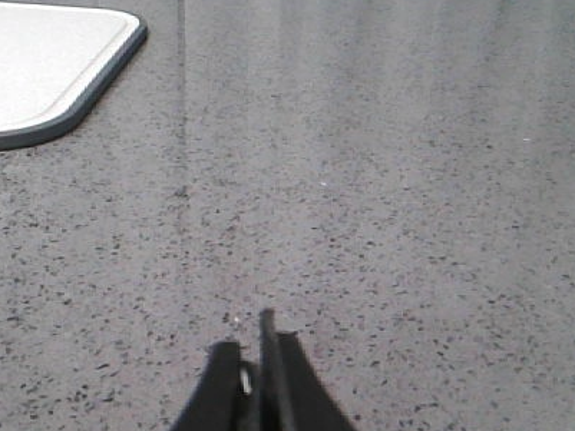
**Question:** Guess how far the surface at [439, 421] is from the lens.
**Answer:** Around 8.2 in.

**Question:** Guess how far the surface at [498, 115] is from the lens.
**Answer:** Around 16.5 in.

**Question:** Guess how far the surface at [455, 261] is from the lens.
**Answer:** Around 11.0 in.

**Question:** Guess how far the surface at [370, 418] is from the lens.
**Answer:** Around 8.1 in.

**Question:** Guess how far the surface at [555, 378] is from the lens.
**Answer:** Around 8.9 in.

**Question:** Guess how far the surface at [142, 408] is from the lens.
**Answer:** Around 7.9 in.

